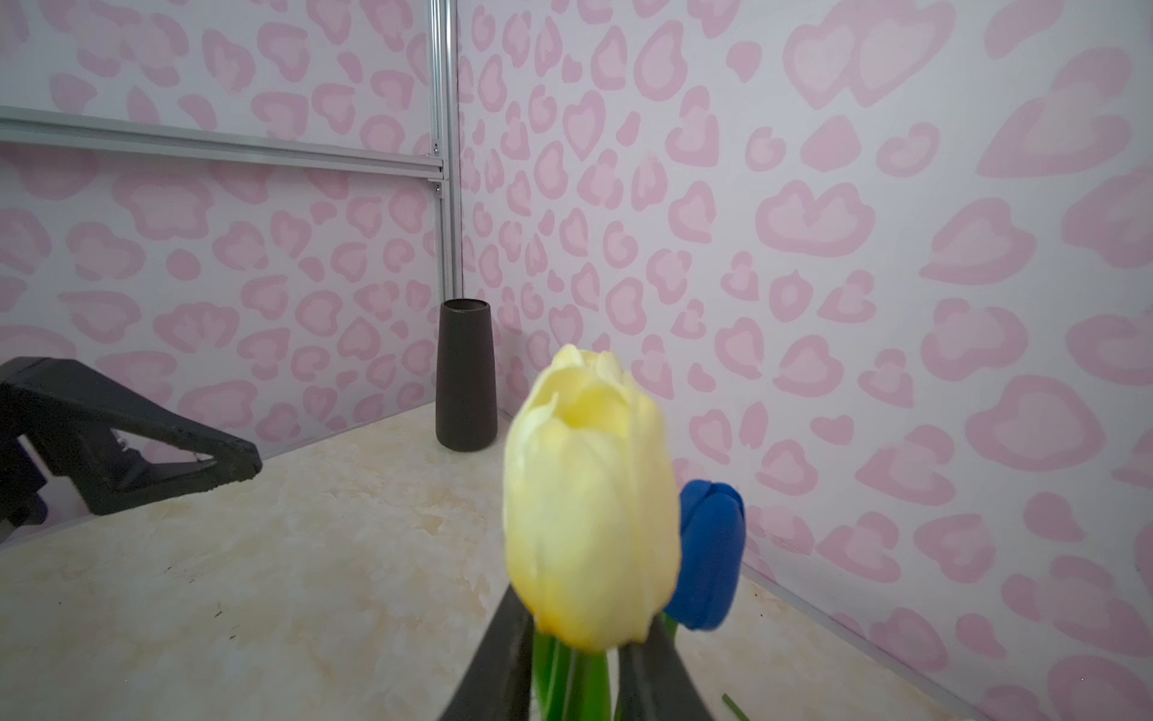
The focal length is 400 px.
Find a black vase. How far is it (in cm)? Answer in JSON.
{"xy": [466, 364], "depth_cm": 58.9}
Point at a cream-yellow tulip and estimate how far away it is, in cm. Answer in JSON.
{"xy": [610, 574], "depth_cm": 6.8}
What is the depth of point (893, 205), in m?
0.346
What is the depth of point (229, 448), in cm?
16.7
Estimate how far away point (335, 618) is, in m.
0.386
